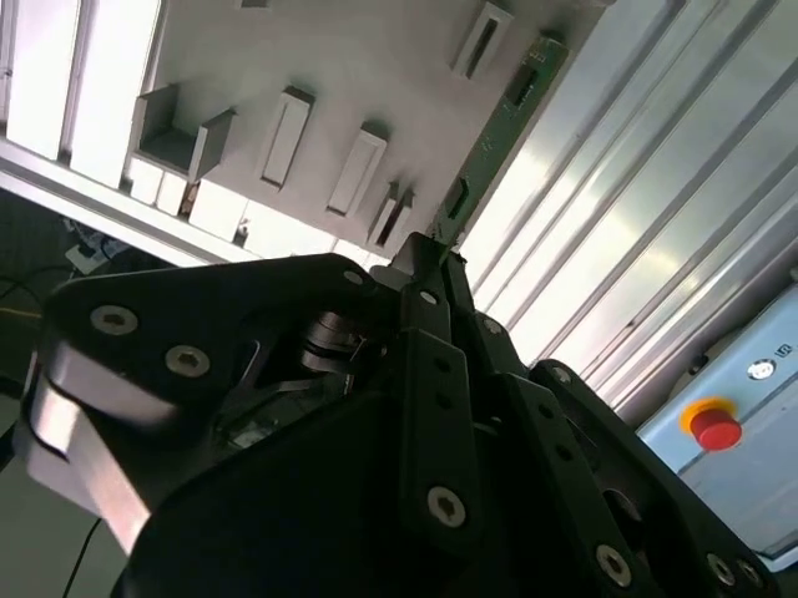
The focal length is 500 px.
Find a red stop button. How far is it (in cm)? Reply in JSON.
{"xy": [716, 430], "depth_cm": 33.4}
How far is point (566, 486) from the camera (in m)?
0.07
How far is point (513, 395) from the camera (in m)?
0.10
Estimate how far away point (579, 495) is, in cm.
7.5
